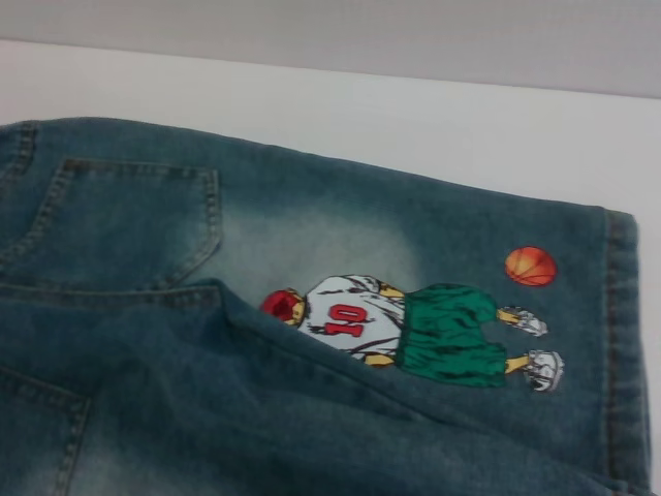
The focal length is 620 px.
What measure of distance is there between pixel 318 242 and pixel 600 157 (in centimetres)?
18.8

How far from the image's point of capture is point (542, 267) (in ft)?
1.152

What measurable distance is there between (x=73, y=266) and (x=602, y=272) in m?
0.303

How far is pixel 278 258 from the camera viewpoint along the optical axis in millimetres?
371

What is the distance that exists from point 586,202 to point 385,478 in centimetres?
21.2

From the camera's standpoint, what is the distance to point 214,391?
297mm

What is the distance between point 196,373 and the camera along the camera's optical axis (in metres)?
0.302

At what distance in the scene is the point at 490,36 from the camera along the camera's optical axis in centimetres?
41.4

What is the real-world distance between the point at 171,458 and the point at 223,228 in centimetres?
14.4

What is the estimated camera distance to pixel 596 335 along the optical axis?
32.4 cm

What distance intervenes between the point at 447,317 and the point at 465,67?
19.6cm

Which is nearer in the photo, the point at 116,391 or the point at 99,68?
the point at 116,391

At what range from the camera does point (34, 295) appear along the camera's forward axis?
35.0 centimetres

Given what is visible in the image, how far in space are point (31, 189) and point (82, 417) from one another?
0.577 feet

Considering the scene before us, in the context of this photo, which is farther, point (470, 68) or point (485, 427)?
point (470, 68)

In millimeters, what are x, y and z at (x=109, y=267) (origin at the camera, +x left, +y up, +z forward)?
(135, -10, 373)

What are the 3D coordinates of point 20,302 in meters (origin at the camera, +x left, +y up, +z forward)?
(0.174, -0.029, 0.347)

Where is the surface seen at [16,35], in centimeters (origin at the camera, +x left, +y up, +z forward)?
(27.2, 18.1, 53.3)

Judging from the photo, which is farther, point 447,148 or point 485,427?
point 447,148

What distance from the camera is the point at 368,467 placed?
27.2cm

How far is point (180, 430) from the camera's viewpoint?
0.979ft
